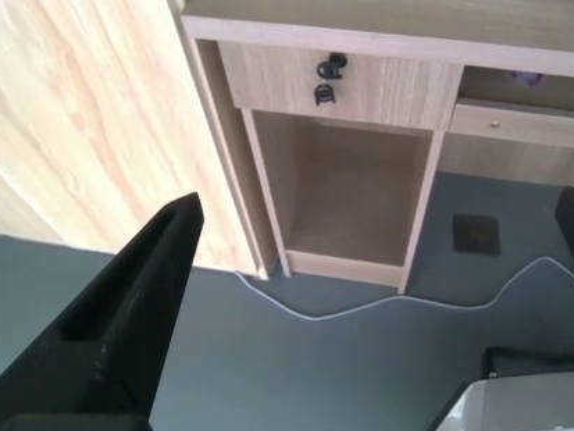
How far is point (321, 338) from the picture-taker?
100.5 cm

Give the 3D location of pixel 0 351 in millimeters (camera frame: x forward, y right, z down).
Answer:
(1064, -628, 300)

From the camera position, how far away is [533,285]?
1018 mm

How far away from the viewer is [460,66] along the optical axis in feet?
1.623

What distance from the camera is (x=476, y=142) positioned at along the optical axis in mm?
1101

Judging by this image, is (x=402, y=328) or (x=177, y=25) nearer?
(x=177, y=25)

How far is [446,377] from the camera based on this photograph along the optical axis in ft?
3.051

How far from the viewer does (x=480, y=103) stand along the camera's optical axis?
1.769 feet

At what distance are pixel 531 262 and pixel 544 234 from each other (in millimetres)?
93

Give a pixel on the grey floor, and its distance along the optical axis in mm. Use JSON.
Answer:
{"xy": [349, 370], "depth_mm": 959}

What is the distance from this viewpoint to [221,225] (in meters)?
0.873

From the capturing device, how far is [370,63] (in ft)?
1.708

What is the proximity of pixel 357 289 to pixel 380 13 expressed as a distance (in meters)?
0.696

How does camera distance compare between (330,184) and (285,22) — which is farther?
(330,184)

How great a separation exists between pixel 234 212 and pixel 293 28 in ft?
1.315

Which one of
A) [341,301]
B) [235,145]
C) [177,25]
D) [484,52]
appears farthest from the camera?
[341,301]

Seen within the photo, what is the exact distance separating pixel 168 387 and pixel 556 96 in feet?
2.935

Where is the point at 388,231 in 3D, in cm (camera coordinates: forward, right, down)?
(99.1, 22.1, 3.6)
